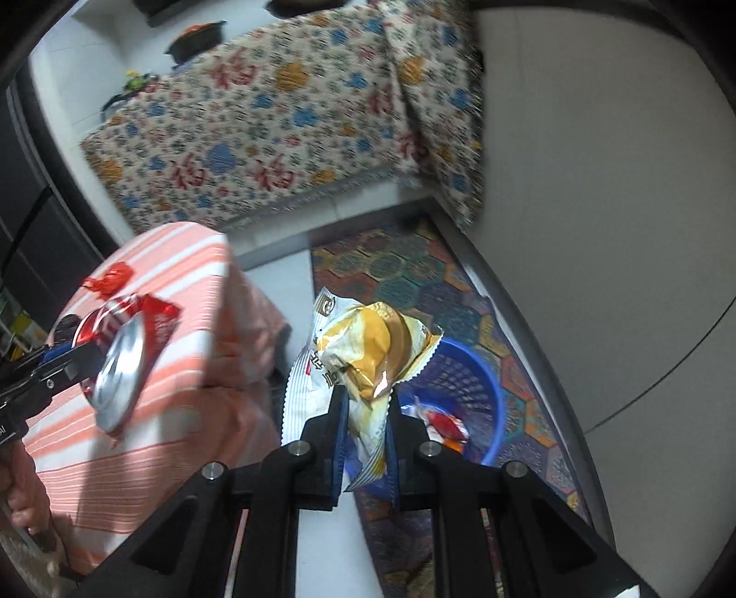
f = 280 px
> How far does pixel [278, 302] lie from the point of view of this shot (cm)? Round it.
90cm
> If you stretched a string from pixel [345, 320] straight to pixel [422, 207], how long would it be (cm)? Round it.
103cm
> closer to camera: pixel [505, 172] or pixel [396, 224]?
pixel [505, 172]
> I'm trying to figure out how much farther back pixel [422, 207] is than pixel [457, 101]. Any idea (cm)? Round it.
57cm
